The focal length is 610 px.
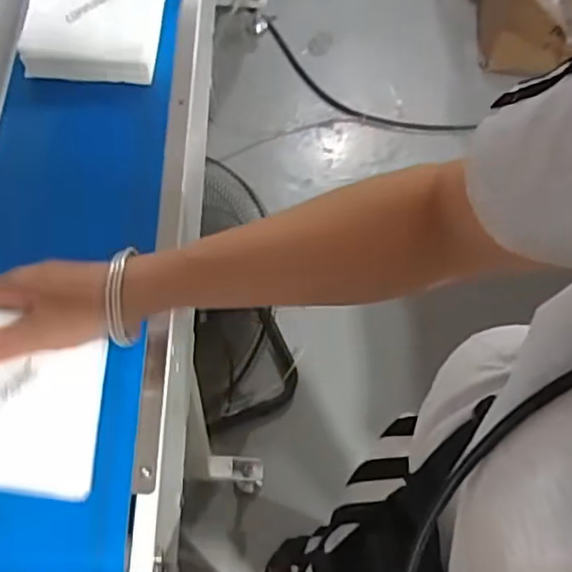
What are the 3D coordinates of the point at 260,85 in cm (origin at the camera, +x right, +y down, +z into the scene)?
(-8.1, -55.2, 177.9)

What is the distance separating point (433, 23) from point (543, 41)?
49.2 cm

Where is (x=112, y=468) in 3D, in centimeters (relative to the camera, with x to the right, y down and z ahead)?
(-12.4, 13.0, 41.2)

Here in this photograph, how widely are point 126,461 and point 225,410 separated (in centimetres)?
88.4

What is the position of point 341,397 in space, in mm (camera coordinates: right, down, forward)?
(118, 259, 1376)

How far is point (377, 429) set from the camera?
1380mm

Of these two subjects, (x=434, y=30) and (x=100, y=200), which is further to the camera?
(x=434, y=30)

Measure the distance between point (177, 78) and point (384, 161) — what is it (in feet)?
3.81

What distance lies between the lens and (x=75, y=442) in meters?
0.41

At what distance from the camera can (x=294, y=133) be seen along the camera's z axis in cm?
166.3

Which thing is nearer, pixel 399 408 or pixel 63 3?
pixel 63 3

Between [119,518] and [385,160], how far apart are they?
4.692 ft

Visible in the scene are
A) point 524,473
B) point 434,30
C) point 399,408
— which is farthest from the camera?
point 434,30

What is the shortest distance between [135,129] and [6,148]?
0.396 ft

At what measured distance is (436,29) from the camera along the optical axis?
2005 mm

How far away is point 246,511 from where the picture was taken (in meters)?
1.24

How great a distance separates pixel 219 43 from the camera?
1.73 m

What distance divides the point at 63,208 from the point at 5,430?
270 mm

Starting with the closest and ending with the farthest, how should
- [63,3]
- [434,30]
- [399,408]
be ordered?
[63,3] < [399,408] < [434,30]

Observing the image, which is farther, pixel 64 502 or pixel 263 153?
pixel 263 153

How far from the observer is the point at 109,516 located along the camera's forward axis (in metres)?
0.41

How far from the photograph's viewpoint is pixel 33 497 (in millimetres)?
403

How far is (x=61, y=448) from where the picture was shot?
1.327ft
